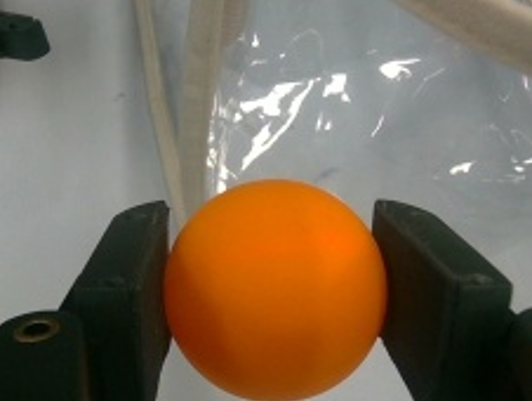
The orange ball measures 4.0 centimeters across.
